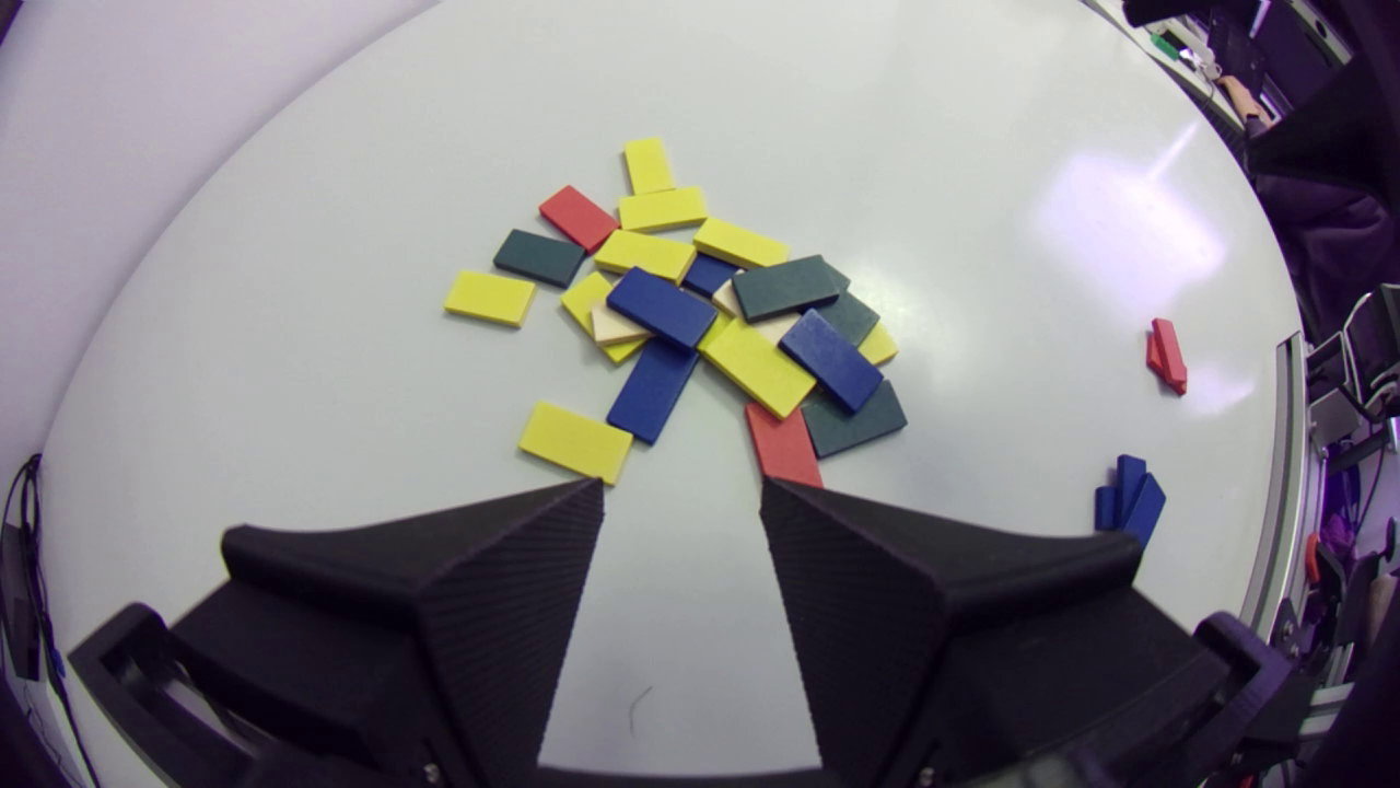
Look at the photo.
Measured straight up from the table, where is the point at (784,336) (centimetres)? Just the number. 1.6
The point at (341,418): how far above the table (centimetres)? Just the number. 0.0
